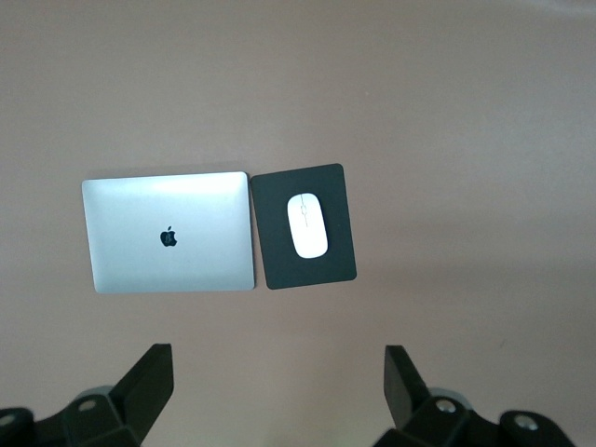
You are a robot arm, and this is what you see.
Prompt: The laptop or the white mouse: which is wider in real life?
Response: laptop

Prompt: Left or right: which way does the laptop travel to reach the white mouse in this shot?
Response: right

